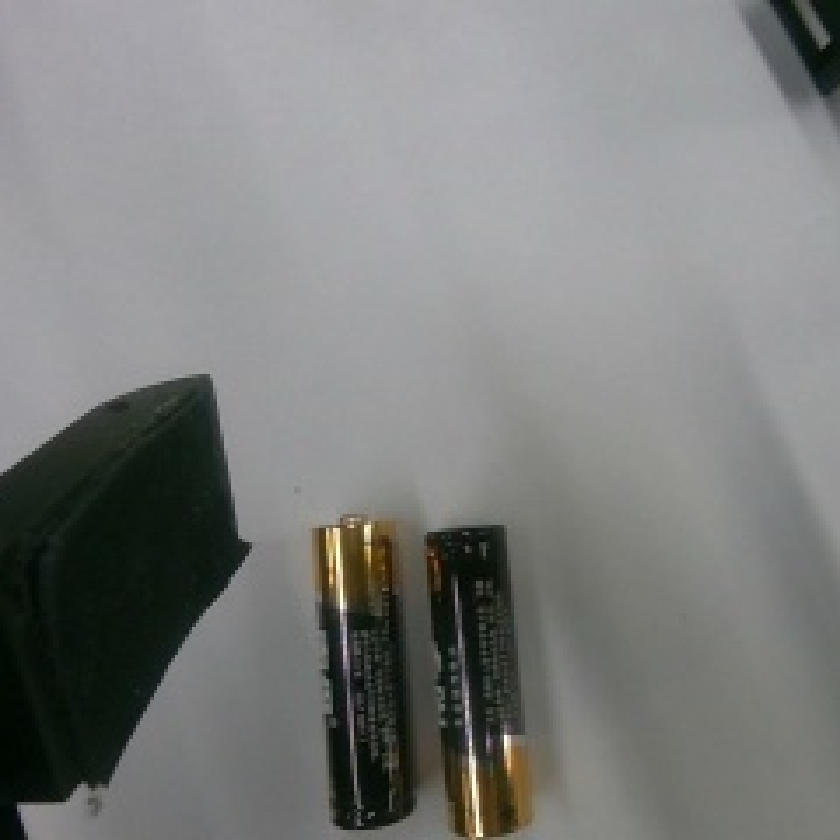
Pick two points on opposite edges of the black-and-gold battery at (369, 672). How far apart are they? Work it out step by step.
Real size ≈ 1.3 cm
Edges: (322, 676), (402, 670)
Size in pixels = √((402 - 322)² + (676 - 670)²) = 80 px
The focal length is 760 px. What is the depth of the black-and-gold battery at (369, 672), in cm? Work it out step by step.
Depth = focal length · real size / size in pixels = 760 · 1.3 / 80 = 12.3 cm
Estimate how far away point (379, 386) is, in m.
0.142
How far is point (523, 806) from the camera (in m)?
0.124
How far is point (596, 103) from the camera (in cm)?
14.6
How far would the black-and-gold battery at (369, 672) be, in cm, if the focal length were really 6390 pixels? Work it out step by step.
Depth = focal length · real size / size in pixels = 6390 · 1.3 / 80 = 103.8 cm
